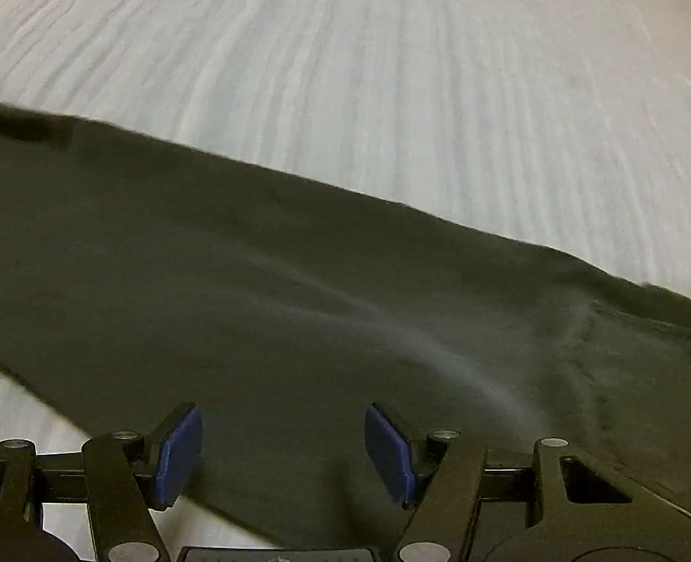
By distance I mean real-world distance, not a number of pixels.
Query: Estimate the distance that separates the spot at (88, 137) and the spot at (357, 485).
Result: 24.0 cm
Query: What's the depth to the spot at (357, 485)?
Result: 19.8 cm
Query: For this image, is the camera closer to the spot at (526, 437) or not, when compared with the spot at (230, 495)? (yes/no)
Result: no
Query: i need the depth for the spot at (450, 535)
Result: 6.4 cm
Query: What's the spatial distance between the spot at (434, 530) and the spot at (230, 495)?
Result: 14.8 cm
Query: Need depth of the spot at (434, 530) from the camera.
Result: 6.6 cm
